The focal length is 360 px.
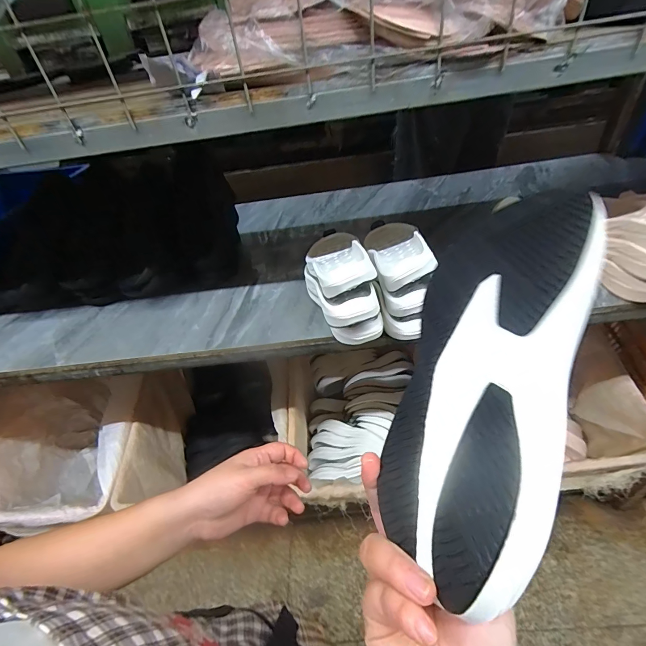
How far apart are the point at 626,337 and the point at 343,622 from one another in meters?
1.29

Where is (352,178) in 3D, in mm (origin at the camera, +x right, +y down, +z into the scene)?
(156, -759, 1877)

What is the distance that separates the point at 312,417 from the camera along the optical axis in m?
1.34

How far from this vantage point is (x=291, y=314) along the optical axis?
0.70 m

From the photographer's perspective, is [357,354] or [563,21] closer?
[563,21]

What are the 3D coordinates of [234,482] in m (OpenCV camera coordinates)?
(-0.086, 0.155, 0.349)

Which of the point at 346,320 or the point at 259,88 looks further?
the point at 346,320

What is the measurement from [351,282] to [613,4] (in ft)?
1.30

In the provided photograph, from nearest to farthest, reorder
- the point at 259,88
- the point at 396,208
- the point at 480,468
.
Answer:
1. the point at 480,468
2. the point at 259,88
3. the point at 396,208

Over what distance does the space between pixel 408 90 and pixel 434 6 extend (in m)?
0.07

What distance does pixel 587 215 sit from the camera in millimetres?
220

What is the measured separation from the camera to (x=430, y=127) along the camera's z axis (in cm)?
118.3

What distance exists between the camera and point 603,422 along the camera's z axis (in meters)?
1.00

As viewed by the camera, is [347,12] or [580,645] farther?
[580,645]

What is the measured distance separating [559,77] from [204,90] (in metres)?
0.39

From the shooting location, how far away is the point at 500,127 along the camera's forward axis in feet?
3.81

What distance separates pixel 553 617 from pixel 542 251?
4.396ft

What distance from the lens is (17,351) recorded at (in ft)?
2.43

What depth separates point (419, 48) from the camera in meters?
0.36

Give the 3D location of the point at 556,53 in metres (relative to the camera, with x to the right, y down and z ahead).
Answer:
(0.243, -0.280, 0.372)

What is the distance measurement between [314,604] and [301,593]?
0.173ft

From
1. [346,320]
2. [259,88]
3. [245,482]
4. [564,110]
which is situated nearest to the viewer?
[245,482]

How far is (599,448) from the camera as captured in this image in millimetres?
1100
